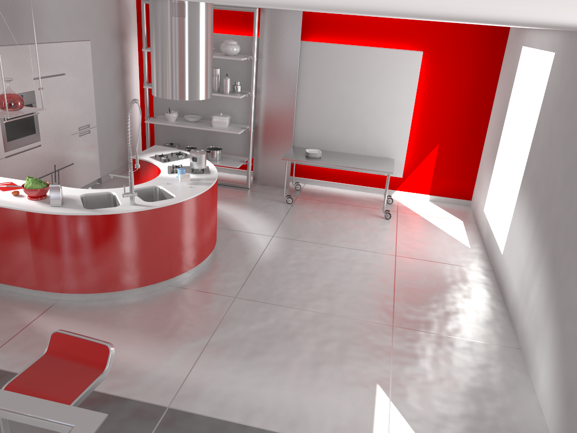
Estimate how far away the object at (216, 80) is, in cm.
715.5
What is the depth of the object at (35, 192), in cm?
445.0
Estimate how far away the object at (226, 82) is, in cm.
709.1
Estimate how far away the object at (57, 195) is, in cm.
433.8
